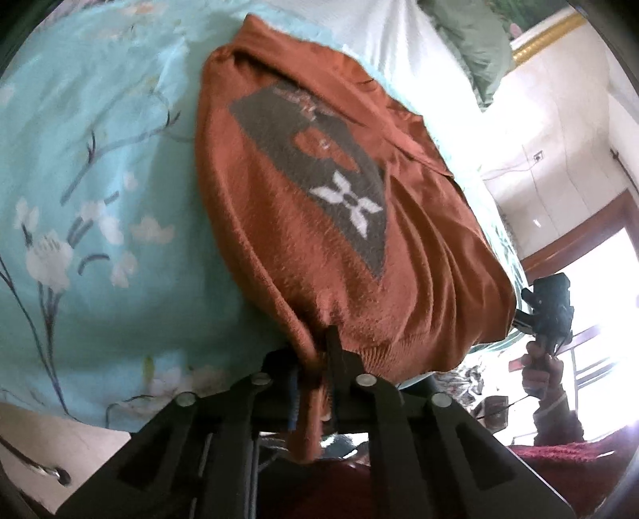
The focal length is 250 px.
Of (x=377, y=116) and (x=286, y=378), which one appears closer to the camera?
(x=286, y=378)

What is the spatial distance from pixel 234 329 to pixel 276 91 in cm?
21.4

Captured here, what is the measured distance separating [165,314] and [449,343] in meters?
0.23

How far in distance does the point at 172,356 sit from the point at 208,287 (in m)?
0.04

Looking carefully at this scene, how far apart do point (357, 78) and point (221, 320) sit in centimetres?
50.1

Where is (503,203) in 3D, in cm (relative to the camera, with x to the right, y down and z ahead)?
(141.5, -49.1, 141.7)

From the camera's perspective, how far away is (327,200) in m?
0.16

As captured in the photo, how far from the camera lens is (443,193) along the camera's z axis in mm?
350

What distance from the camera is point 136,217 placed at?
88 millimetres

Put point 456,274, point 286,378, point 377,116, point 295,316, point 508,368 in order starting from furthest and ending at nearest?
point 508,368 > point 377,116 > point 456,274 > point 295,316 > point 286,378

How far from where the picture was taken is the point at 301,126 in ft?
0.60

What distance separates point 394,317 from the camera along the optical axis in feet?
0.52

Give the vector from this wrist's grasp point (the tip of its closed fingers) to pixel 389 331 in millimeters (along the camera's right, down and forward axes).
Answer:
(48, 6, 22)

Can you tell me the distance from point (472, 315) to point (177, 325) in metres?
0.28

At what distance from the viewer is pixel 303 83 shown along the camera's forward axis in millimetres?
220

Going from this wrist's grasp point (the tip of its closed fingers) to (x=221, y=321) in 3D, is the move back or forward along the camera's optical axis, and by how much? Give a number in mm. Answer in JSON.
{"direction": "back", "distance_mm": 23}

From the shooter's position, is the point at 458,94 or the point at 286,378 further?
the point at 458,94

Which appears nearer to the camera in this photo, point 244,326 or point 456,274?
point 244,326

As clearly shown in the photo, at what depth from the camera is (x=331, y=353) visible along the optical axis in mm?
92

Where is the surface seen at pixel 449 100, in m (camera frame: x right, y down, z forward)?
(0.460, -0.577, 0.608)

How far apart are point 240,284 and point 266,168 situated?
71 mm

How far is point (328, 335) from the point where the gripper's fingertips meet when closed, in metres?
0.02

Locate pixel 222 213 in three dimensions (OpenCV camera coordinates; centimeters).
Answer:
(-4.3, -2.6, 10.8)

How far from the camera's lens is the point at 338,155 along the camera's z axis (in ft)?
0.65

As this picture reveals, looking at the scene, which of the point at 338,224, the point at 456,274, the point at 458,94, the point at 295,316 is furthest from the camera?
the point at 458,94

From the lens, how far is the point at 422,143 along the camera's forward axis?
1.400 ft

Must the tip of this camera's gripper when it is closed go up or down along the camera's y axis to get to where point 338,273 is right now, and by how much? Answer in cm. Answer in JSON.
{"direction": "up", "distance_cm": 3.2}
